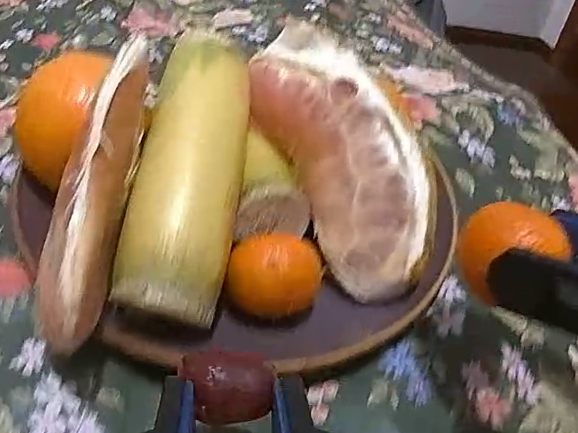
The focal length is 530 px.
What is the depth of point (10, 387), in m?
0.161
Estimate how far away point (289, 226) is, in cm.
20.4
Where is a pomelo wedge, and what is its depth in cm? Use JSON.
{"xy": [346, 169], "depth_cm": 19.0}
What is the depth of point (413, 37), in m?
0.464
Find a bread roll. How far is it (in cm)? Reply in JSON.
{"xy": [99, 197], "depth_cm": 15.4}
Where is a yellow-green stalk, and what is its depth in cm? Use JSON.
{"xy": [190, 177], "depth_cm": 17.4}
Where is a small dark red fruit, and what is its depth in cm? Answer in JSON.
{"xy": [227, 382], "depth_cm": 12.5}
